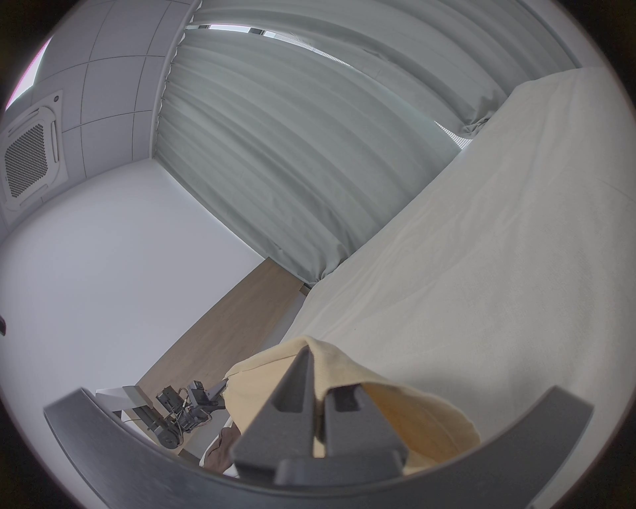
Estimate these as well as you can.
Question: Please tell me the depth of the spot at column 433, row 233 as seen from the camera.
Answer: approximately 16.9 inches

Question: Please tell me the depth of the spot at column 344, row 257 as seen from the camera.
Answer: approximately 47.4 inches

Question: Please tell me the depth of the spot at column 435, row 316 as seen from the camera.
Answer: approximately 9.6 inches

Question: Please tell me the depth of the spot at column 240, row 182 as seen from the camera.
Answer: approximately 47.5 inches

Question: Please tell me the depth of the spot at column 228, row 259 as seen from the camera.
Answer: approximately 52.6 inches

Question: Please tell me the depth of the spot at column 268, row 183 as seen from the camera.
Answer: approximately 44.9 inches

